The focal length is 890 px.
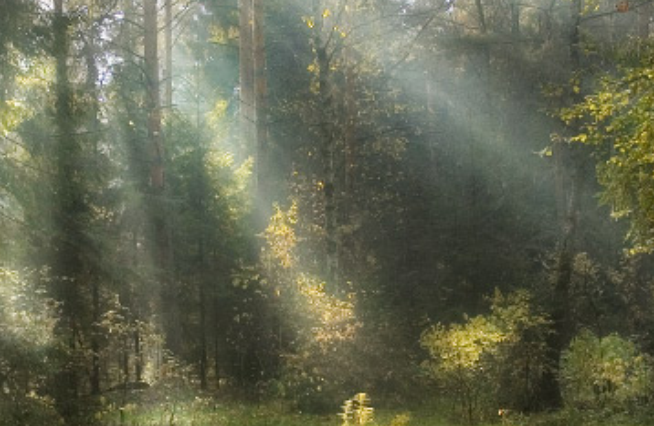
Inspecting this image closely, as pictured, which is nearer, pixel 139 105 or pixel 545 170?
pixel 139 105

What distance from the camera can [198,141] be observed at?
2186 cm

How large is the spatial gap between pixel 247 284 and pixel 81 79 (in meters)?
6.03

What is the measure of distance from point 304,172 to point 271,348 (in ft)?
20.2

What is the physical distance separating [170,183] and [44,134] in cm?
502

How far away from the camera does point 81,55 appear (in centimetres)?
1745

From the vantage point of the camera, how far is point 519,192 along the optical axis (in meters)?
27.3

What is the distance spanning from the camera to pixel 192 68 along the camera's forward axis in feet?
105

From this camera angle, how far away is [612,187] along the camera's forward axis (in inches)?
494

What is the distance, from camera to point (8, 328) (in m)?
11.8

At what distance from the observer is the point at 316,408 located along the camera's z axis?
17.5m

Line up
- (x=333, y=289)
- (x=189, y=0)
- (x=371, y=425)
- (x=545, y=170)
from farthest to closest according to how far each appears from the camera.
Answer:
(x=545, y=170) > (x=189, y=0) > (x=333, y=289) > (x=371, y=425)

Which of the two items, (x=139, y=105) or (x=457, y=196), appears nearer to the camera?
(x=139, y=105)

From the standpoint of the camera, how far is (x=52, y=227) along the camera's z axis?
622 inches

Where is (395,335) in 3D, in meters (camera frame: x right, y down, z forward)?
(1.58, 2.83, 20.52)

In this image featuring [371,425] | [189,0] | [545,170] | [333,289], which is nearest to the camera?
[371,425]

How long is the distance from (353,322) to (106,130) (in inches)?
243

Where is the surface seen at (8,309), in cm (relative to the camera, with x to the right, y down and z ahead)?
(-432, 131, 1197)

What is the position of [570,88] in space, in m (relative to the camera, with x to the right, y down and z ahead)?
(4.58, -2.34, 16.64)

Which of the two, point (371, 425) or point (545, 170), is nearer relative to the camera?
point (371, 425)

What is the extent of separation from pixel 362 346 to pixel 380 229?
966 centimetres

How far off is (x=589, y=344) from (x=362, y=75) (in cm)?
1072

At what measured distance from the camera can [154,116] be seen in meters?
19.1
